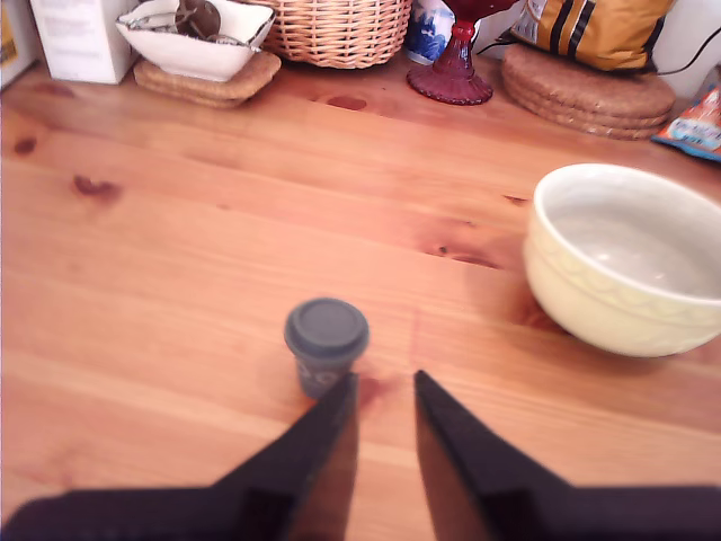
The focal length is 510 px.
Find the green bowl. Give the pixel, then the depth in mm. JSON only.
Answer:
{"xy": [625, 257], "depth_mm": 313}

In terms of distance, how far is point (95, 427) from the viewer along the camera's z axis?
20.7 centimetres

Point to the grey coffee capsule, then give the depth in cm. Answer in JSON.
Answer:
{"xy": [327, 344], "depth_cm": 19.4}

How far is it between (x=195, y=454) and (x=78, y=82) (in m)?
0.366

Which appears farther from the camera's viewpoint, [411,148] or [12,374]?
[411,148]

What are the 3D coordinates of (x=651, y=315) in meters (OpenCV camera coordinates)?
(0.123, 0.020, 0.219)

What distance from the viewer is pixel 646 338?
231 millimetres

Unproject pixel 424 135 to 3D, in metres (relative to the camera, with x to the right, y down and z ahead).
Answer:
(0.052, -0.115, 0.442)

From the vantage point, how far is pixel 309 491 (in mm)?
81

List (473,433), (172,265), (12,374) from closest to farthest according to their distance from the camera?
(473,433) → (12,374) → (172,265)

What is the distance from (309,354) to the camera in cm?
19.6

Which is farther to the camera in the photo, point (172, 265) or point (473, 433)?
point (172, 265)

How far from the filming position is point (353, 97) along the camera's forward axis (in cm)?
48.2

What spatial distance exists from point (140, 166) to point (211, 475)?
0.766 feet

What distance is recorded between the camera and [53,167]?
0.336m

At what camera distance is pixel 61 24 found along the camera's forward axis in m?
0.392

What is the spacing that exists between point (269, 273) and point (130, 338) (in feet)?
0.261

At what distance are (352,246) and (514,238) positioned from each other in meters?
0.112

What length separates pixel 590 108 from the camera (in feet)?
1.536

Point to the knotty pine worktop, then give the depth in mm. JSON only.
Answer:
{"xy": [169, 259], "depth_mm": 286}
